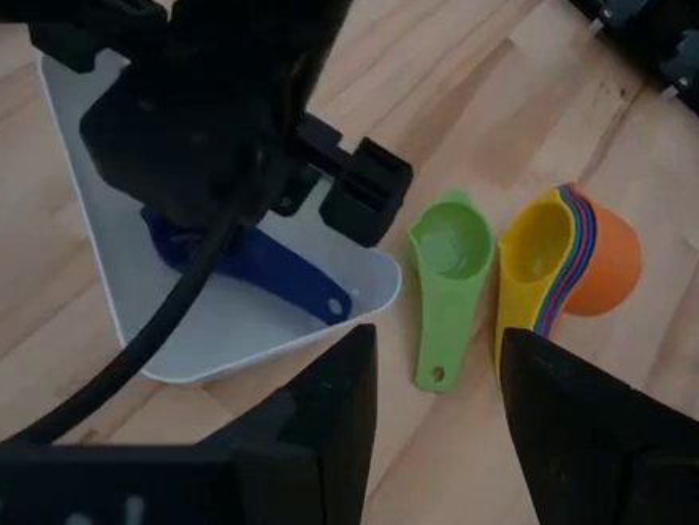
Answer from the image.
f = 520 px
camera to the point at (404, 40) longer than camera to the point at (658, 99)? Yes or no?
no

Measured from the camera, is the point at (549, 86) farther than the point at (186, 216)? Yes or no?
yes

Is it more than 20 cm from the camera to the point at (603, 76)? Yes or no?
yes

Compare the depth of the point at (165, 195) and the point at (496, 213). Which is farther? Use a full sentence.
For the point at (165, 195) versus the point at (496, 213), the deeper object is the point at (496, 213).

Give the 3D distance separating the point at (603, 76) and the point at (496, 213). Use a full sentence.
The real-world distance between the point at (603, 76) and the point at (496, 213) is approximately 22.9 cm.

